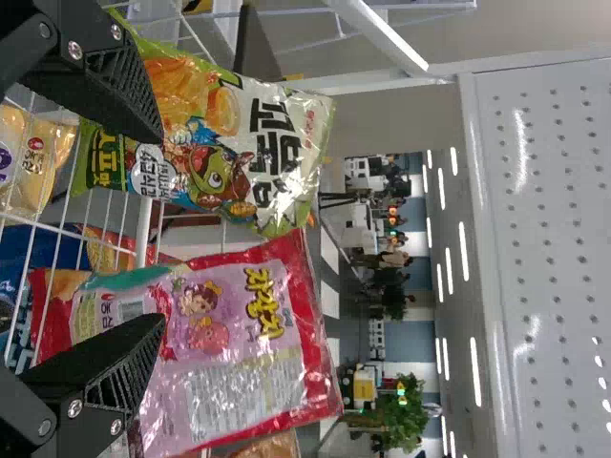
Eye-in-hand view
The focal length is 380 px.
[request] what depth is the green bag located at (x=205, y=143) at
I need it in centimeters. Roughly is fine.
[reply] 34 cm
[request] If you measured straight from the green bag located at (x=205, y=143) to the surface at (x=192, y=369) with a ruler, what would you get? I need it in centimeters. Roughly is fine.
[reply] 19 cm
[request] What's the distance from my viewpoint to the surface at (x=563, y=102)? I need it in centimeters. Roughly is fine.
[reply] 35 cm
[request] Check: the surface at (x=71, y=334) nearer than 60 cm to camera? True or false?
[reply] true
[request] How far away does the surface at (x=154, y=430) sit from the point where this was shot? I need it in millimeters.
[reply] 282 mm
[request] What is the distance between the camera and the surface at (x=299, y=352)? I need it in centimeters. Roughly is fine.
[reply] 33 cm
